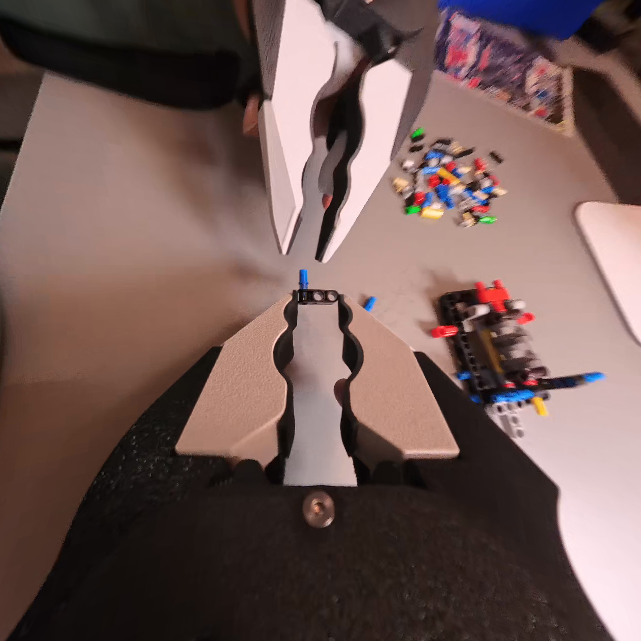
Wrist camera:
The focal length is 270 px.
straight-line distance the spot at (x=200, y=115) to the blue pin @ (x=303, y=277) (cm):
19.0
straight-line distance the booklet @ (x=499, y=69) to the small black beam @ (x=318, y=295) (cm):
44.3
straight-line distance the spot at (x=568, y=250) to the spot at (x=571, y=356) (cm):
11.2
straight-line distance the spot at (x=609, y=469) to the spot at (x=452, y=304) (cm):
15.5
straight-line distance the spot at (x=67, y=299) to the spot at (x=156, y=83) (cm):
18.5
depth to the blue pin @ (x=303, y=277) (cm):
15.3
